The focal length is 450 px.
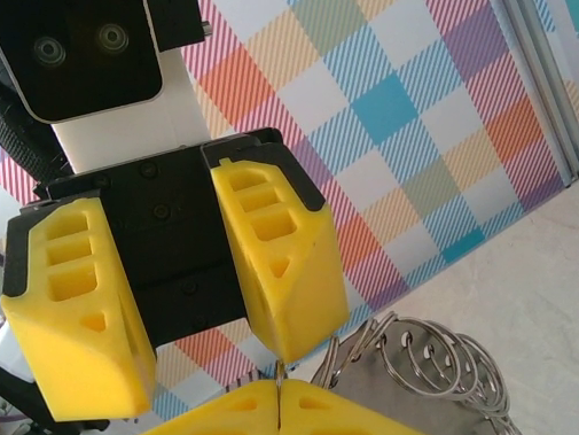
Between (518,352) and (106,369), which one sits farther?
(518,352)

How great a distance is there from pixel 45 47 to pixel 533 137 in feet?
2.85

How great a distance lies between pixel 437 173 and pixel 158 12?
74.6 cm

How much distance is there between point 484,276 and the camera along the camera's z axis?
0.76 metres

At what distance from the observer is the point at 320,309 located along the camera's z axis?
0.349 feet

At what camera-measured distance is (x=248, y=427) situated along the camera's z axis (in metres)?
0.07

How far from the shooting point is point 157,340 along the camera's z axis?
6.46 inches

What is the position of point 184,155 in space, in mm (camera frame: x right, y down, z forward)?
(-36, -21, 153)

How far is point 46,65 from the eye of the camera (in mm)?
127

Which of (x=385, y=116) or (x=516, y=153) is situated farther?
(x=516, y=153)

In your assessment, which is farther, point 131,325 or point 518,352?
point 518,352

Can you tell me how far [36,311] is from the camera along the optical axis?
9.5 centimetres

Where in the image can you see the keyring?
[432, 365]

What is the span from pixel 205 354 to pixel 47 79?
2.692 ft

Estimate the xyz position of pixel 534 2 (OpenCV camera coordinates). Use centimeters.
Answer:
(37.0, -32.4, 70.4)

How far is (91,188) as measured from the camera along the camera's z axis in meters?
0.15

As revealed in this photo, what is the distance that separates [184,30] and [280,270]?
3.47 inches

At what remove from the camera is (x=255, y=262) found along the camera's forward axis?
0.10m
